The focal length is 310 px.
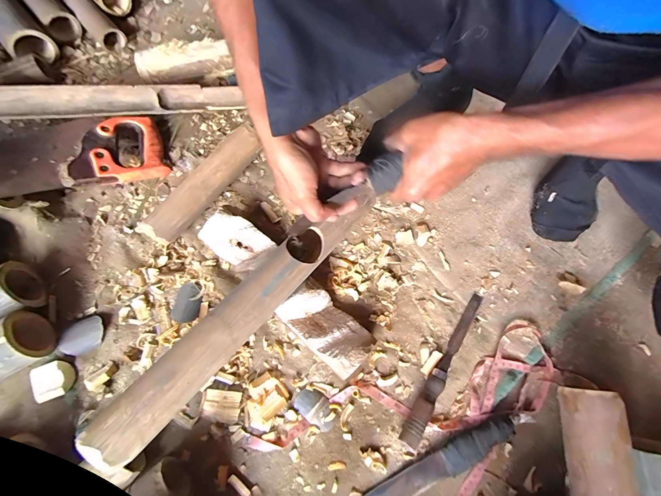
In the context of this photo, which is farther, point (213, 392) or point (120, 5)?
point (120, 5)

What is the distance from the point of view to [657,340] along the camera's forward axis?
465mm

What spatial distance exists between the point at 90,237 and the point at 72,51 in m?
0.41

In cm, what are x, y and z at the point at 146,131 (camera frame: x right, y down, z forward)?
(-31.4, -20.0, 52.8)

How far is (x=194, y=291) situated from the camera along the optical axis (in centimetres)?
47.3

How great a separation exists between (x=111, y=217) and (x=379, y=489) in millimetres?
569

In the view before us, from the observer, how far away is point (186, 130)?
1.826ft

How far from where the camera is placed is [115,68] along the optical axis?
2.008ft

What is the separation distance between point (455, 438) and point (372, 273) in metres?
0.25

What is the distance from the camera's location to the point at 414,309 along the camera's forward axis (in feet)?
1.56

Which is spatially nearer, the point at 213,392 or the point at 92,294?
the point at 213,392

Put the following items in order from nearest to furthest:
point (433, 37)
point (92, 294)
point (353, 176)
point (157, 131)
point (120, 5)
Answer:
point (433, 37)
point (353, 176)
point (92, 294)
point (157, 131)
point (120, 5)

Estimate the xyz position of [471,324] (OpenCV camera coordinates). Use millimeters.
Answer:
(214, 116, 469)

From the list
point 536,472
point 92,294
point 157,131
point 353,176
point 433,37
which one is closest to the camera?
point 433,37

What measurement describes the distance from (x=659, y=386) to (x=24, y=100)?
1056 mm

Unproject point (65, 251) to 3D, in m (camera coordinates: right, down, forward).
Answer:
(-0.406, 0.005, 0.473)

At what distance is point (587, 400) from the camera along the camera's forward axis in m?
0.34

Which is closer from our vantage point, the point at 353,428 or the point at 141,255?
the point at 353,428

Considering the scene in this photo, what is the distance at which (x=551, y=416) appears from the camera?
1.419 feet

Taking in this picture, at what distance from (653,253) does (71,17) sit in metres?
1.13

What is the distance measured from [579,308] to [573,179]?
20.1 cm

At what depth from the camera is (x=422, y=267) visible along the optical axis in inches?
19.60

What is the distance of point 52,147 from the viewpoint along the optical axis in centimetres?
46.4
